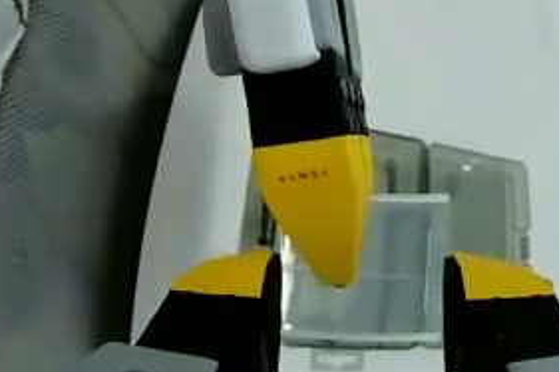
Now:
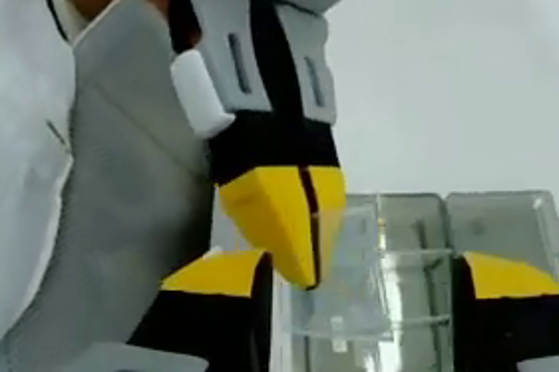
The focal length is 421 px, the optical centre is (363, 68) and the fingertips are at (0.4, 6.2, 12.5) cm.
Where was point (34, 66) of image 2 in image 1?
out of view
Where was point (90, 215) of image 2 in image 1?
[32, 96]
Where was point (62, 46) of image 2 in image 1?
out of view
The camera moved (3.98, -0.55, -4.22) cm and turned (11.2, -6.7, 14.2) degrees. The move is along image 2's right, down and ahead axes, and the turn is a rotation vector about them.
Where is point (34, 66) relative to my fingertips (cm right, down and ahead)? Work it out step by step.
Match in image 1: out of view, so can't triangulate
Depth by eye ≈ 19.2 cm
Right of the camera ≈ -19.3 cm
Down from the camera ≈ -0.1 cm
Offset = (right, down, depth) − fingertips = (-19.3, -0.1, 19.2) − (0.4, 6.2, 12.5) = (-19.7, -6.3, 6.7) cm
Between the fingers? no
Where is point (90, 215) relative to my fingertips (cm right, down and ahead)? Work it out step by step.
Match in image 1: (32, 96)
Lens distortion: too large to triangulate
Depth by eye ≈ 24.3 cm
Right of the camera ≈ -19.7 cm
Down from the camera ≈ 10.6 cm
Offset = (right, down, depth) − fingertips = (-19.7, 10.6, 24.3) − (0.4, 6.2, 12.5) = (-20.1, 4.4, 11.8) cm
Between the fingers? no
